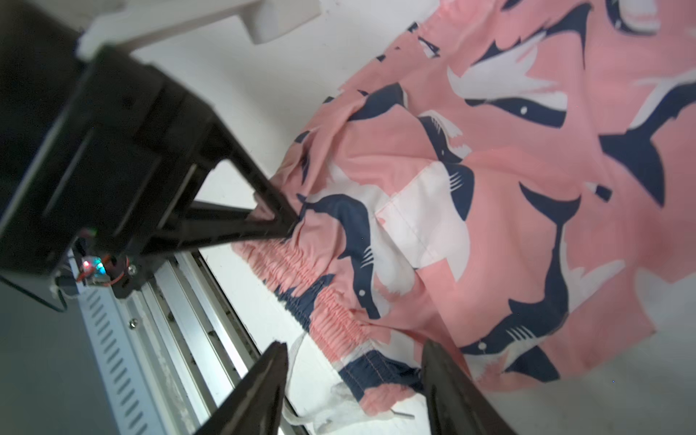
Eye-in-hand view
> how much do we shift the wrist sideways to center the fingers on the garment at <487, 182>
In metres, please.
About 0.081 m to the right.
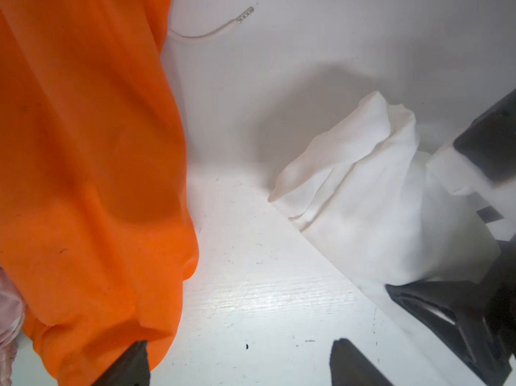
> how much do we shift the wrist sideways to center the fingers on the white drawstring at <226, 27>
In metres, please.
About 0.014 m to the left.
